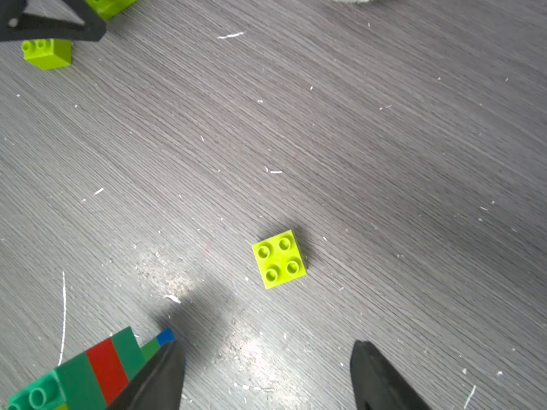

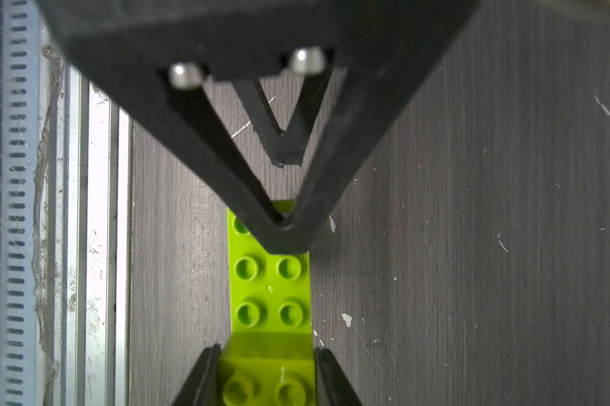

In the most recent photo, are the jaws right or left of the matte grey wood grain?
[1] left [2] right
1
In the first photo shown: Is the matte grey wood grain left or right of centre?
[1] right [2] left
1
